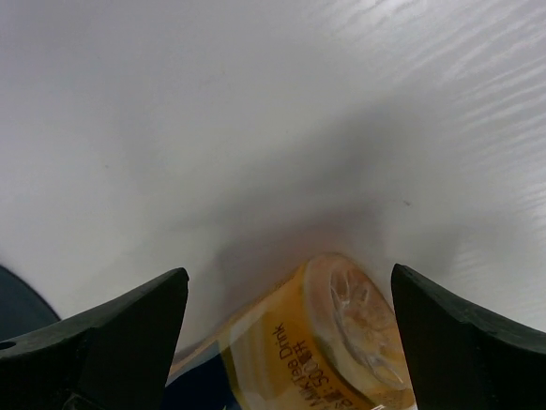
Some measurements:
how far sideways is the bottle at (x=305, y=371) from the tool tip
The left-right offset of the bottle at (x=305, y=371) with respect to the end effector is 6mm to the right.
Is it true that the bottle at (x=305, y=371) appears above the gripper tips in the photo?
No.
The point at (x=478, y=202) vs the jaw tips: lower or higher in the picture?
In the picture, the point at (x=478, y=202) appears higher than the jaw tips.
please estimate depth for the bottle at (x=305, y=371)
Along the camera's viewing axis, the bottle at (x=305, y=371) is 115mm out.
